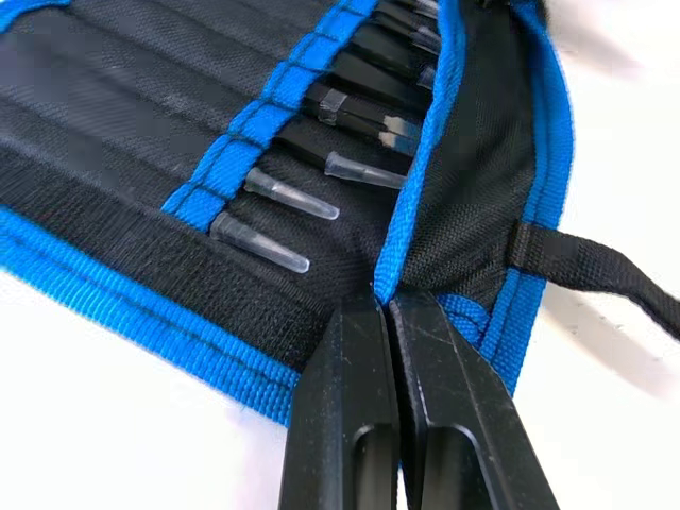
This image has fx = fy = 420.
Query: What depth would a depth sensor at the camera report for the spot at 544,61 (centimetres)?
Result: roughly 14.3 cm
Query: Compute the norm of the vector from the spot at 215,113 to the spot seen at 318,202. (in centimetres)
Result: roughly 3.7 cm
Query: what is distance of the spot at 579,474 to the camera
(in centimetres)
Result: roughly 10.0 cm
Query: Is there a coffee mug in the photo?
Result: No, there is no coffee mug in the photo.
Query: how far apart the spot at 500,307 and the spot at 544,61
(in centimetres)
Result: roughly 9.5 cm
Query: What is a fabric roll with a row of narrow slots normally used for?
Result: Storing and carrying small tools
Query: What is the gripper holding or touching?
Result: The gripper is pinching the blue-trimmed edge of a black fabric pouch.
